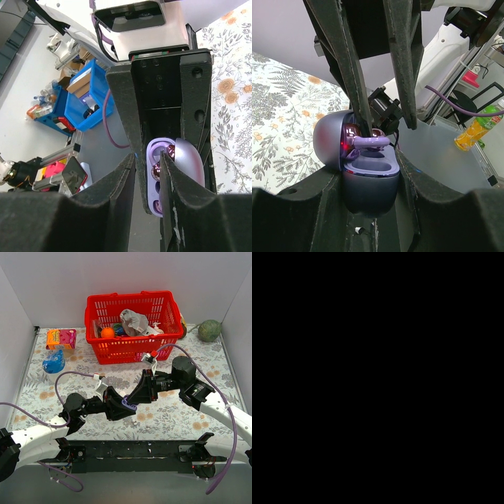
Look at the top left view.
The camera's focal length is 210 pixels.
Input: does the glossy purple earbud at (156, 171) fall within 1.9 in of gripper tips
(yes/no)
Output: yes
